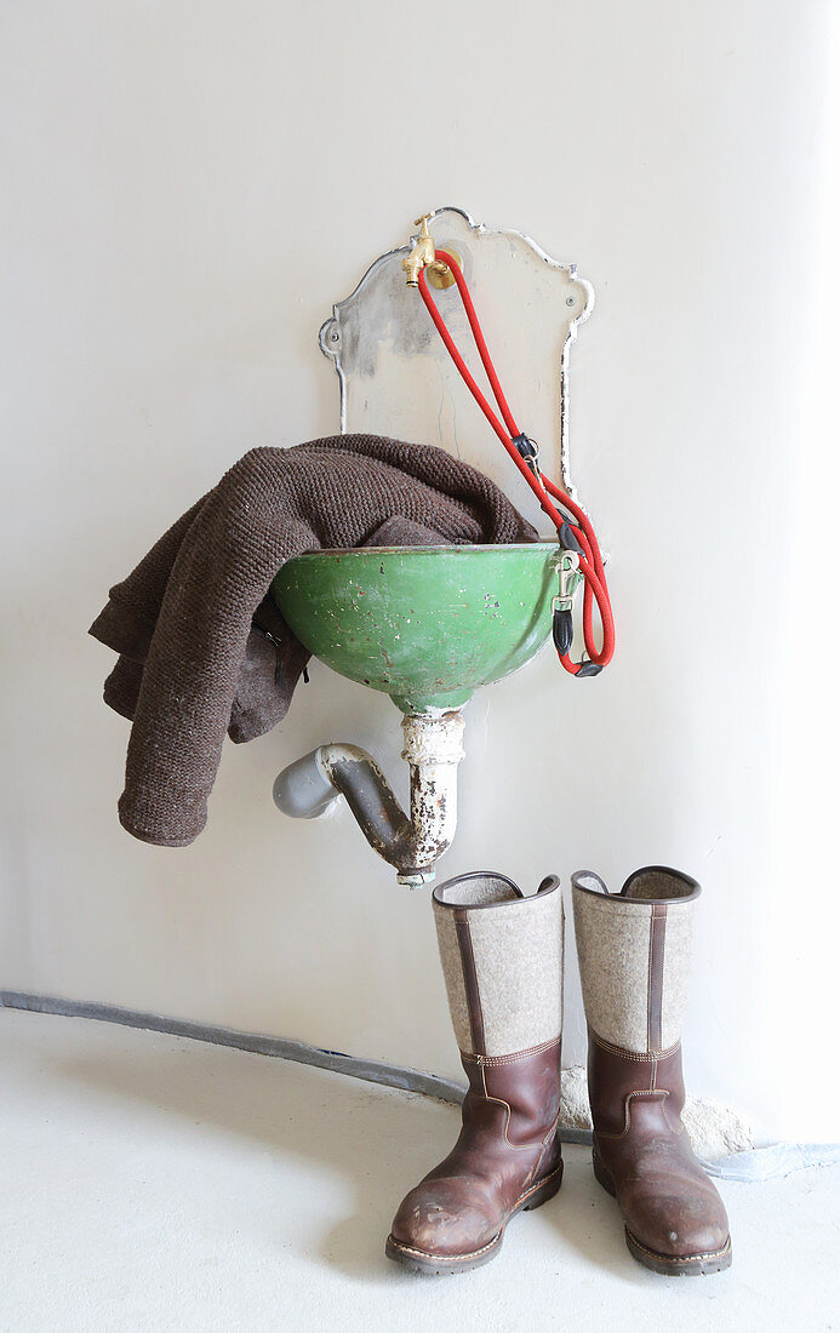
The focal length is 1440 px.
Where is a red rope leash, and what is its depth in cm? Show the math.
Pixel: (533, 479)
Edge pixels: (438, 251), (610, 658)
Apparent size = √((610 − 438)² + (658 − 251)²) = 442 px
Actual size ≈ 42.0 cm
Depth = focal length × actual size / apparent size = 1440 × 42.0 / 442 = 136.8 cm
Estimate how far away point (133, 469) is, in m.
1.705
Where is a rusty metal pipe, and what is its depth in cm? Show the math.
Pixel: (378, 796)
Edge pixels: (275, 788), (456, 796)
Apparent size = √((456 − 275)² + (796 − 788)²) = 181 px
Actual size ≈ 18.6 cm
Depth = focal length × actual size / apparent size = 1440 × 18.6 / 181 = 148.0 cm
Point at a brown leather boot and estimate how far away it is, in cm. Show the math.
Pixel: (497, 1070)
Edge pixels: (462, 1270), (514, 887)
Apparent size = √((514 − 462)² + (1270 − 887)²) = 387 px
Actual size ≈ 36.1 cm
Depth = focal length × actual size / apparent size = 1440 × 36.1 / 387 = 134.3 cm
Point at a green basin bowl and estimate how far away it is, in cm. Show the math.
Pixel: (422, 614)
Edge pixels: (283, 614), (549, 614)
Apparent size = 549 − 283 = 266 px
Actual size ≈ 24.1 cm
Depth = focal length × actual size / apparent size = 1440 × 24.1 / 266 = 130.5 cm
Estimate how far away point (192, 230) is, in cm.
163.6
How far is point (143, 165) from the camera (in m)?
1.659
